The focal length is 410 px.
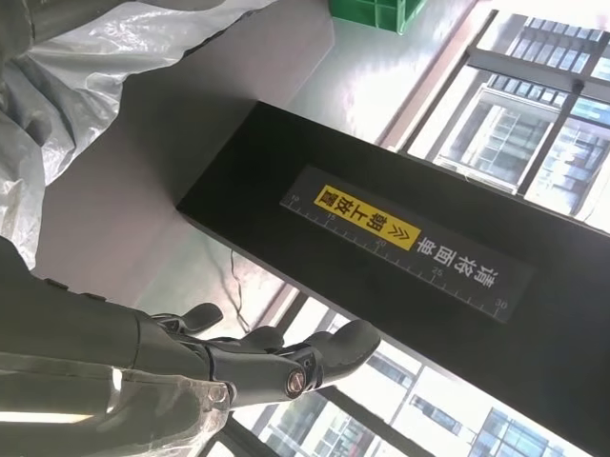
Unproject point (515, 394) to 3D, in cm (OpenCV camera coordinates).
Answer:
(10.4, 8.2, 21.0)

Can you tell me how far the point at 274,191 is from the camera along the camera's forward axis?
11.33 inches

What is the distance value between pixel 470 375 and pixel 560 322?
0.175 ft

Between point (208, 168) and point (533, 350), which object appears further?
point (208, 168)

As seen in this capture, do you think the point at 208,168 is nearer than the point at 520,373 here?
No

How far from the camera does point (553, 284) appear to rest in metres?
0.228

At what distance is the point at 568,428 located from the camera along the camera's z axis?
200 millimetres

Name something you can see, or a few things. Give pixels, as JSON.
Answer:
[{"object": "package", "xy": [68, 106]}]

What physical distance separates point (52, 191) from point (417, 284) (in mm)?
210

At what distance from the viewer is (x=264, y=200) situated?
287 millimetres

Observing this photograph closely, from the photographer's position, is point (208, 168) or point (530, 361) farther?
point (208, 168)

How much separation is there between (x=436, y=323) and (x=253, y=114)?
0.203m

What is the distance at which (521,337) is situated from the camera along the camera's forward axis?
0.220 metres

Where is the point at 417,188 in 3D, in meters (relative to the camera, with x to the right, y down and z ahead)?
(0.071, -0.026, 0.268)

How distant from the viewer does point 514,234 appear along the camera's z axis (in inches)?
9.58

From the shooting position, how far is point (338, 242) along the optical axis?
26.3cm

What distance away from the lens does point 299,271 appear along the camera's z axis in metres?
0.260

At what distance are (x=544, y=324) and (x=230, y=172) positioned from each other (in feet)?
0.712
